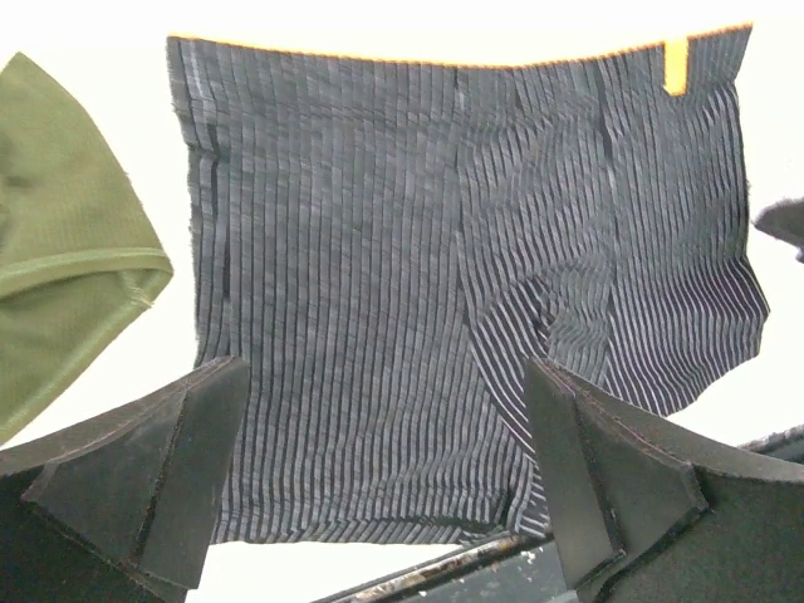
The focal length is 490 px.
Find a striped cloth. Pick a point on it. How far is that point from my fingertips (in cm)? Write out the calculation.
Where the fingertips would meet: pixel (383, 370), depth ≈ 14.9 cm
Striped cloth: pixel (411, 229), depth ≈ 24.6 cm
Ahead = object depth − fingertip depth = 24.6 − 14.9 = 9.7 cm
Right of the fingertips ≈ 0.9 cm
Down from the fingertips ≈ -5.8 cm
Distance = √(ahead² + right² + down²) = √(9.7² + 0.9² + (-5.8)²) = 11.3 cm
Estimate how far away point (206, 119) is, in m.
0.20
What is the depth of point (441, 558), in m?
0.29
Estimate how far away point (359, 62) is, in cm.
22.3
